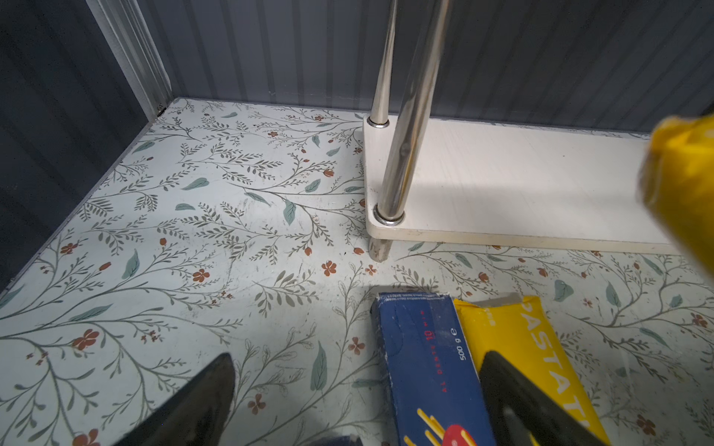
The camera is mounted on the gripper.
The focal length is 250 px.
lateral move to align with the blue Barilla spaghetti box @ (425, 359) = right 5.3 centimeters
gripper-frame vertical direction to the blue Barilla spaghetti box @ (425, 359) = down
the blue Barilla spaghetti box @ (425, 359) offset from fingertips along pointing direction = 6.4 centimeters
